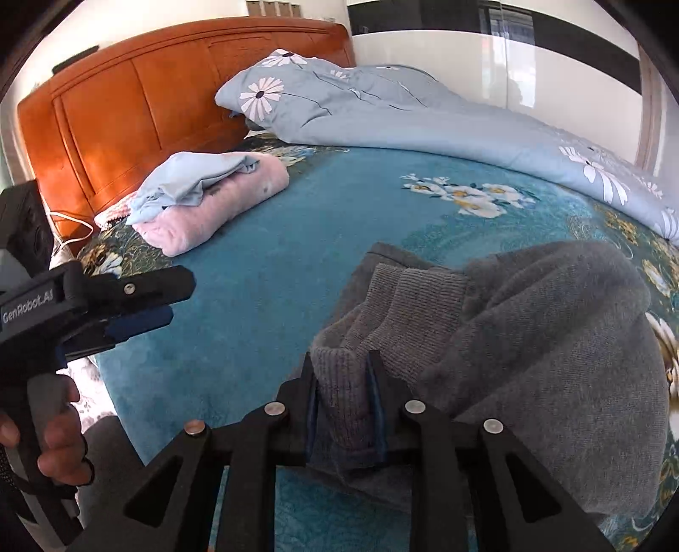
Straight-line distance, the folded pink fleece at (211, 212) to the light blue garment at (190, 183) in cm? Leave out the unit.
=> 5.3
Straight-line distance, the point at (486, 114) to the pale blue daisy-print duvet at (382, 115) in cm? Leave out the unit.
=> 50.8
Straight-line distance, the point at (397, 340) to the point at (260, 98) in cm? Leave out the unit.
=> 81.0
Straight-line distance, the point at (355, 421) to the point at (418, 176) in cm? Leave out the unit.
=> 44.1
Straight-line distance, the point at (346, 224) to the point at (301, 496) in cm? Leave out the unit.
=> 29.6
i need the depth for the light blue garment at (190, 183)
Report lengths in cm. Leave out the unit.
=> 28.5
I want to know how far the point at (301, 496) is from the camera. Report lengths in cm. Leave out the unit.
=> 12.3
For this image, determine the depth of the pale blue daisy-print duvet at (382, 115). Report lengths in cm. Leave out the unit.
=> 61.0
